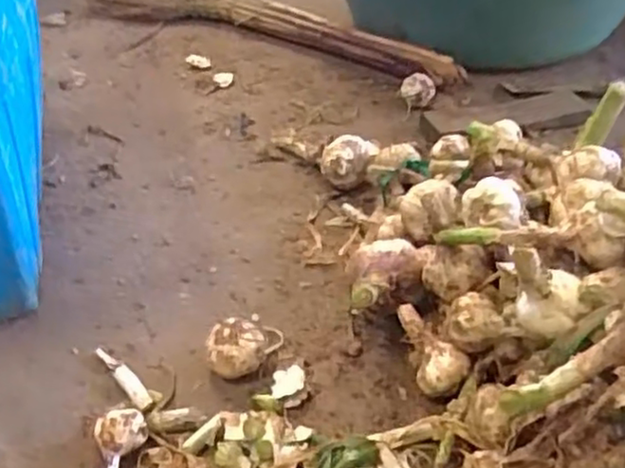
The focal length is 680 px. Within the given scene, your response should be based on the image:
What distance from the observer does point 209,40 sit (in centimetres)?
112.1

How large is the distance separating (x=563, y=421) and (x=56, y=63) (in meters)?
0.925

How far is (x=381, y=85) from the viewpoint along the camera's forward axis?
101.0 cm

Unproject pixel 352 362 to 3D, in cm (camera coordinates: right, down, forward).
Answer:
(3.4, 11.5, 61.4)

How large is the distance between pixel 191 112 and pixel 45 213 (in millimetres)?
267

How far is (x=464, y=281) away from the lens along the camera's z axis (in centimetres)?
59.3

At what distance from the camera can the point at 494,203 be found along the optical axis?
585 millimetres

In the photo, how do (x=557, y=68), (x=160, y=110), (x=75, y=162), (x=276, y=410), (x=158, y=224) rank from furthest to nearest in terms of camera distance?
(x=557, y=68) > (x=160, y=110) > (x=75, y=162) > (x=158, y=224) > (x=276, y=410)

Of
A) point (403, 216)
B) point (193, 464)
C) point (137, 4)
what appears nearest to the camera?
point (193, 464)

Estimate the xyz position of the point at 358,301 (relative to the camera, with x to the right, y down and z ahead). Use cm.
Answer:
(3.6, 5.4, 55.3)

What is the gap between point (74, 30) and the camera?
118.6 cm

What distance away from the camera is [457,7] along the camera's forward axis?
0.946 metres

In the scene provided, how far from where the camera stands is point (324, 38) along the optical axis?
3.471 feet

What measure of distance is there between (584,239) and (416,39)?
0.580 metres

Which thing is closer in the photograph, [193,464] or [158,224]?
[193,464]

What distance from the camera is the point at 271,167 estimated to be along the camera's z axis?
85.9 cm

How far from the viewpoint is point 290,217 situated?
2.505 ft

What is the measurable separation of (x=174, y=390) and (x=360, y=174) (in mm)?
344

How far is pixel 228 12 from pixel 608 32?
585mm

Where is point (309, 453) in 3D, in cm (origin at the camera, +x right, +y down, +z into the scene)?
(-0.3, 15.6, 48.7)

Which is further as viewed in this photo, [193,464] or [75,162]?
[75,162]
